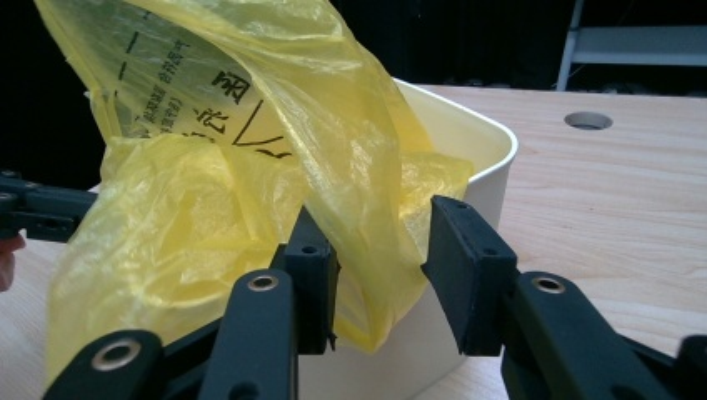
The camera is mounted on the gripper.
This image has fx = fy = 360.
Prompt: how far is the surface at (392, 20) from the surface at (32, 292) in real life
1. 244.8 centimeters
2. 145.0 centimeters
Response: 2. 145.0 centimeters

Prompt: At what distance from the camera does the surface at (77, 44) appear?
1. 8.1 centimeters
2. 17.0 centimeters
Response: 2. 17.0 centimeters

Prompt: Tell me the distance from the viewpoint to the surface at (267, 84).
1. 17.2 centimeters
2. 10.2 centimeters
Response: 2. 10.2 centimeters

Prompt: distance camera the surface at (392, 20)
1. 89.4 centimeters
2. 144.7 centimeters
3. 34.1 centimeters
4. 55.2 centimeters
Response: 2. 144.7 centimeters

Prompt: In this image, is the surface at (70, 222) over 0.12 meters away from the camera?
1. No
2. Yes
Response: 2. Yes

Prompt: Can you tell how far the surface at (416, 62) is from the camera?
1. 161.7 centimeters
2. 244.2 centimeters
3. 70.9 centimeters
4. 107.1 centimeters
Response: 1. 161.7 centimeters

